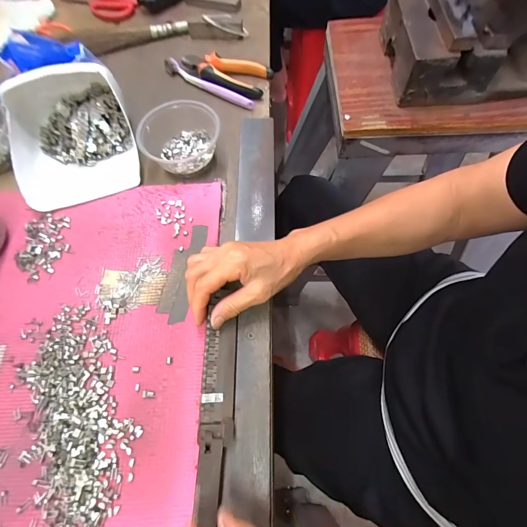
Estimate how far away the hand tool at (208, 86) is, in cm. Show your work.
Edges: (164, 62), (252, 109)
True span across the line of sight ≈ 16.1 cm
Apparent span = sqrt((252 - 164)^2 + (109 - 62)^2) = 100 px
Focal length ≈ 300 px
Depth = focal length * true span / apparent span = 300 * 16.1 / 100 = 48.3 cm
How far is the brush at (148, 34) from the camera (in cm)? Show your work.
Edges: (59, 38), (242, 37)
True span across the line of sight ≈ 32.5 cm
Apparent span = sqrt((242 - 59)^2 + (38 - 37)^2) = 183 px
Depth = focal length * true span / apparent span = 300 * 32.5 / 183 = 53.3 cm
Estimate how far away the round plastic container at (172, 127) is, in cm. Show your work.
Edges: (135, 136), (219, 136)
True span across the line of sight ≈ 11.4 cm
Apparent span = 219 - 135 = 84 px
Depth = focal length * true span / apparent span = 300 * 11.4 / 84 = 40.7 cm
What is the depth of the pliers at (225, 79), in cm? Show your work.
Edges: (181, 57), (263, 92)
True span across the line of sight ≈ 14.3 cm
Apparent span = sqrt((263 - 181)^2 + (92 - 57)^2) = 89 px
Depth = focal length * true span / apparent span = 300 * 14.3 / 89 = 48.2 cm
